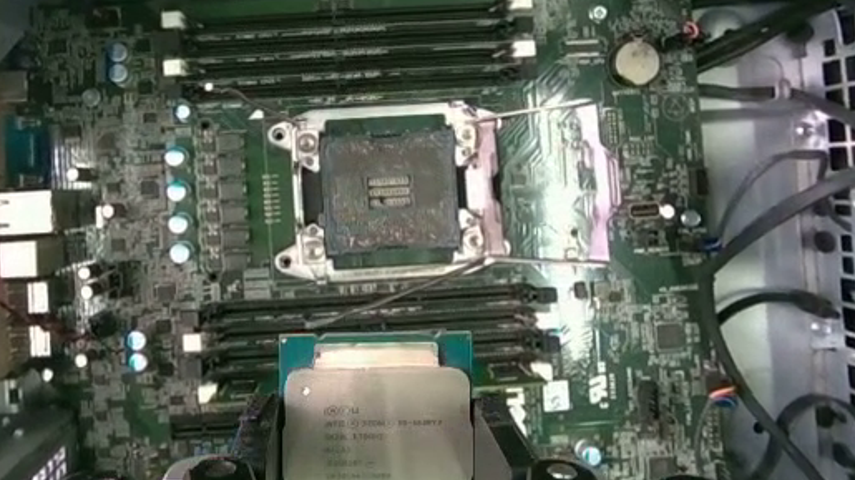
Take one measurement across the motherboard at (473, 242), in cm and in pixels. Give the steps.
Physical size ~ 28.3 cm
Edge pixels: (67, 257), (705, 234)
Size in pixels = sqrt((705 - 67)**2 + (257 - 234)**2) = 638 px
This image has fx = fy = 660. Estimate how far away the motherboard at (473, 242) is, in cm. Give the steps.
Depth = focal length * physical size / size in pixels = 660 * 28.3 / 638 = 29.3 cm
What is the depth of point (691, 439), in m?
0.291
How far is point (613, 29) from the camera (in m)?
0.297
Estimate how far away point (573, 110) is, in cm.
29.2
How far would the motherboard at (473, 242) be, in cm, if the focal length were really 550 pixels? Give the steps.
Depth = focal length * physical size / size in pixels = 550 * 28.3 / 638 = 24.4 cm
